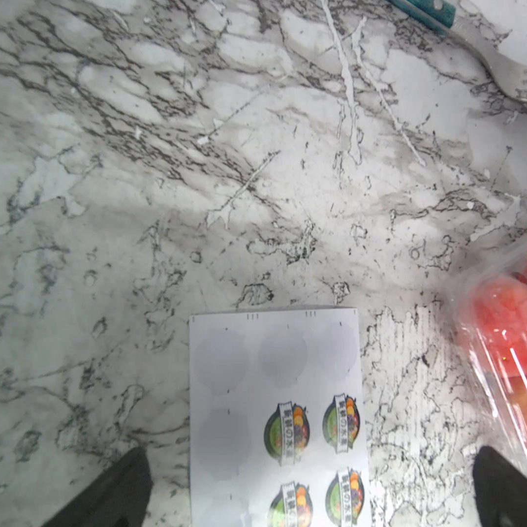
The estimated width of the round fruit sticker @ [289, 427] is 2 cm.
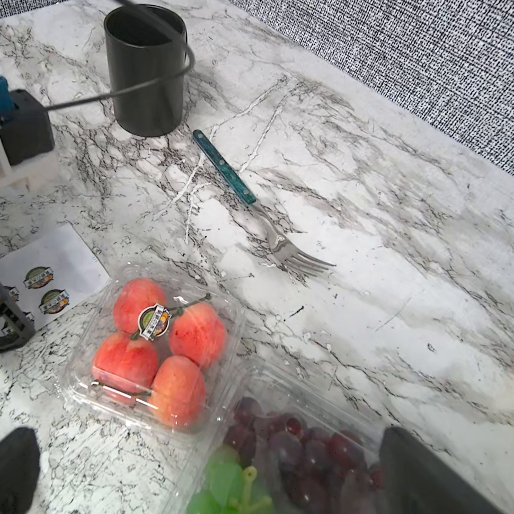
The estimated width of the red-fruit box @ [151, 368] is 12 cm.
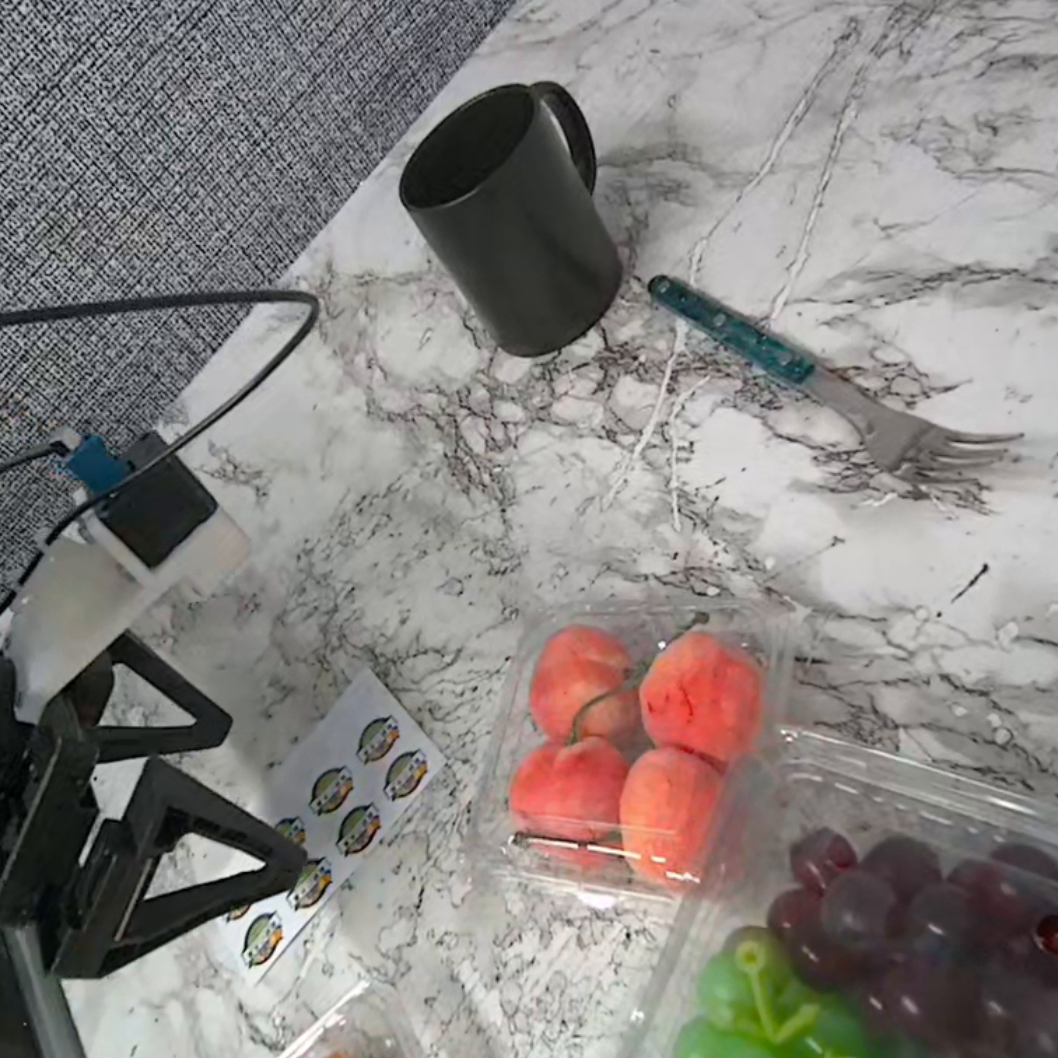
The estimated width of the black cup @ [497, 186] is 9 cm.
